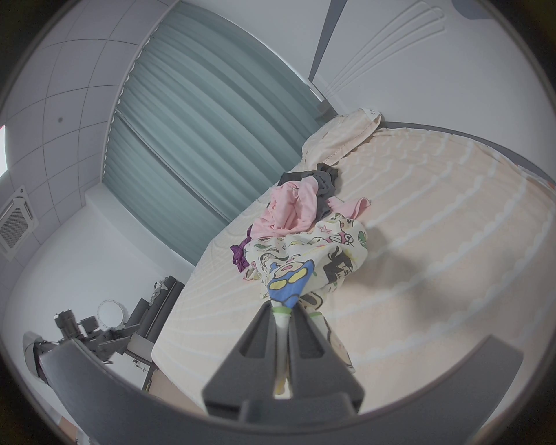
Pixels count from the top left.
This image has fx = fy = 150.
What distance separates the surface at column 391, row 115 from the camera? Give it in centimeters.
39.2
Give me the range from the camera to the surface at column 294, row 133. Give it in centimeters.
138.1
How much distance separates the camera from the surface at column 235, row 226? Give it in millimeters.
1277
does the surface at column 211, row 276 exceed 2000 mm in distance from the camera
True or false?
false
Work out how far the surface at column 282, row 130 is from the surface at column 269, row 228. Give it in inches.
50.0
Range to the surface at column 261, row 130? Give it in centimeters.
134.3
